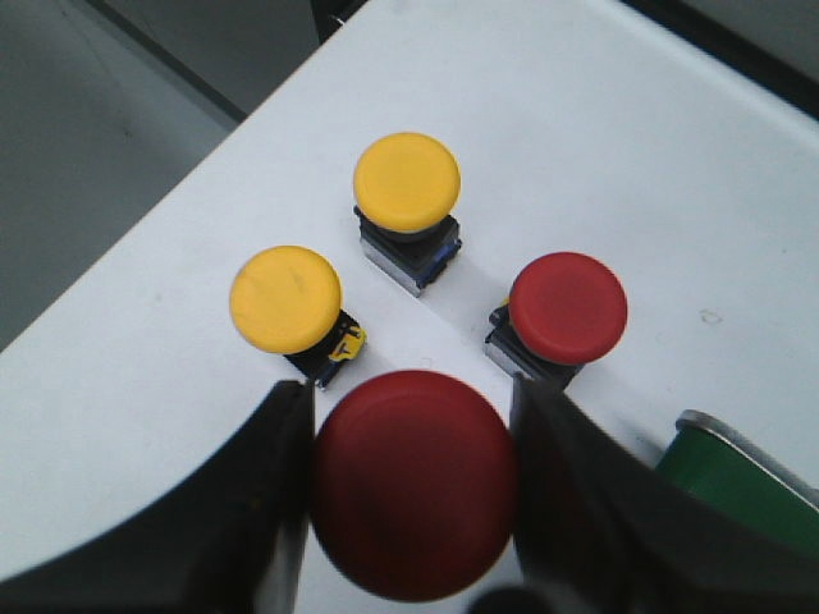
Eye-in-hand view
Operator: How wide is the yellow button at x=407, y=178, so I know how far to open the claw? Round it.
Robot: Best guess: 4 centimeters.
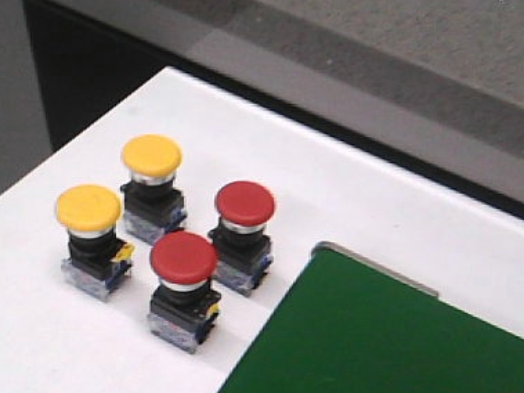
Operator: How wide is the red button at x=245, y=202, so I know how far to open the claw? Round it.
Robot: Best guess: 4 centimeters.
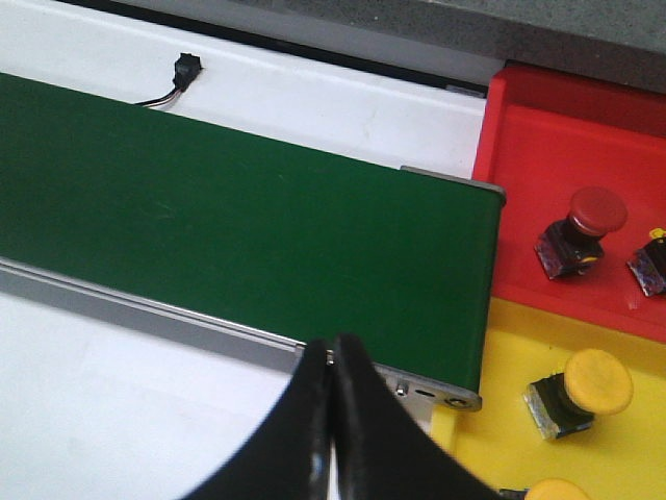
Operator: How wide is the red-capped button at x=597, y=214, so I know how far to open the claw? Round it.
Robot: Best guess: 4 centimeters.
